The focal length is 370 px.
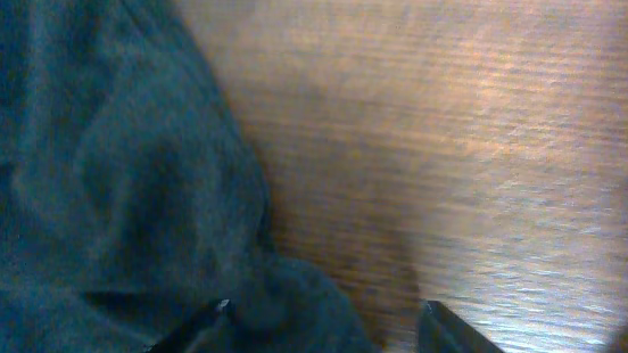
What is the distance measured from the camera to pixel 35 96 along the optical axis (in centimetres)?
11.6

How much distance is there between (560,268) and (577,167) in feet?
0.088

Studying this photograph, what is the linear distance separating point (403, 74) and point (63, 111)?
10.3 centimetres

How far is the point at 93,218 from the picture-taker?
111 millimetres

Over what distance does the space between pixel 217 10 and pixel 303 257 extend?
79 millimetres

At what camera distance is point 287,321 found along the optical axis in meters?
0.099

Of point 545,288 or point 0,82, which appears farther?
point 0,82

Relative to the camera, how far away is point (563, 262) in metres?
0.094

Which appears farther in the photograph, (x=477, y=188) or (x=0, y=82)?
(x=0, y=82)

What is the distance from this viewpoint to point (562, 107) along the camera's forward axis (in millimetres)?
97

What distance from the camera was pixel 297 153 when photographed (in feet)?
0.351

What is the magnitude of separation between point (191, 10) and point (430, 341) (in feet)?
0.376

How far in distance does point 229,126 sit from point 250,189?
19 mm

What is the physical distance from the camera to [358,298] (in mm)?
101

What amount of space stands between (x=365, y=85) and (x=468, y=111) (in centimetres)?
2.9

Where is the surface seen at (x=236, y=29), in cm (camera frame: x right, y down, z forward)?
(-2.3, -4.4, 11.3)

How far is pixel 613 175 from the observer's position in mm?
94

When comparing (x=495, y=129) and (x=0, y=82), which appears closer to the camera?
(x=495, y=129)

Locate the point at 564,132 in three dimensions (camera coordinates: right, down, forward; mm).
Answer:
(67, -12, 96)

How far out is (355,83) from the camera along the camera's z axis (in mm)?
106

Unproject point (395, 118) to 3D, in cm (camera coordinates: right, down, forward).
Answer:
(2.3, -1.6, 10.3)
